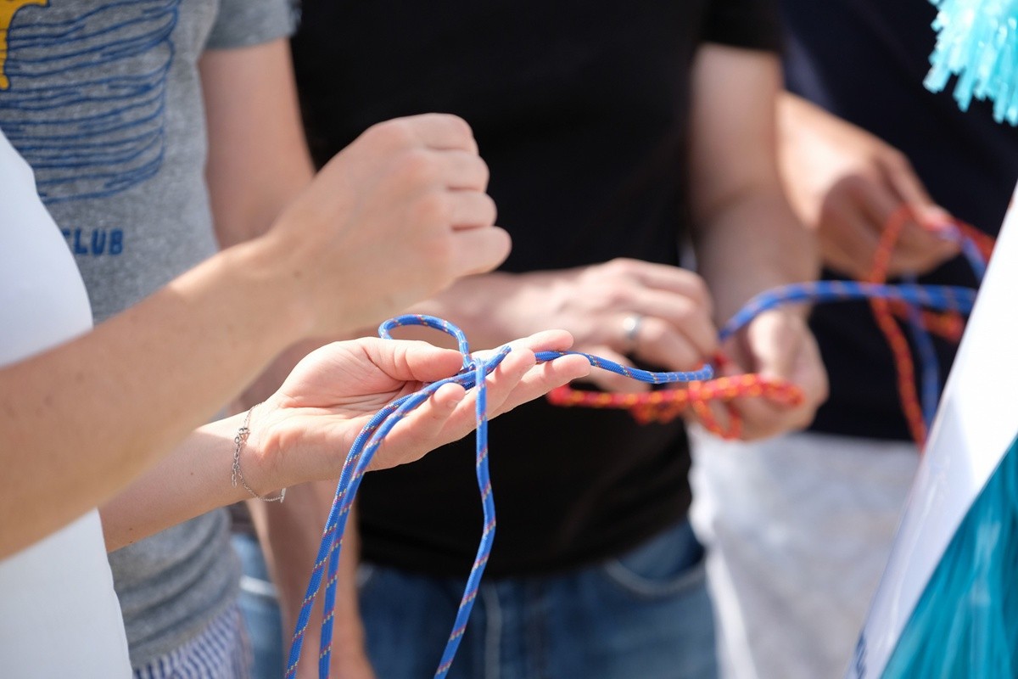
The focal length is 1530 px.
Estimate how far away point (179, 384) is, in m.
0.879
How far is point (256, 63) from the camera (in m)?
1.249
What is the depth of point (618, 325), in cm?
142.4
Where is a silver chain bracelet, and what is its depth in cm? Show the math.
Location: (236, 460)
Edge pixels: (244, 415), (261, 501)
Apparent size = √((261 − 244)² + (501 − 415)²) = 88 px
Physical size ≈ 5.5 cm
Depth = focal length × physical size ÷ apparent size = 1530 × 5.5 ÷ 88 = 95.6 cm
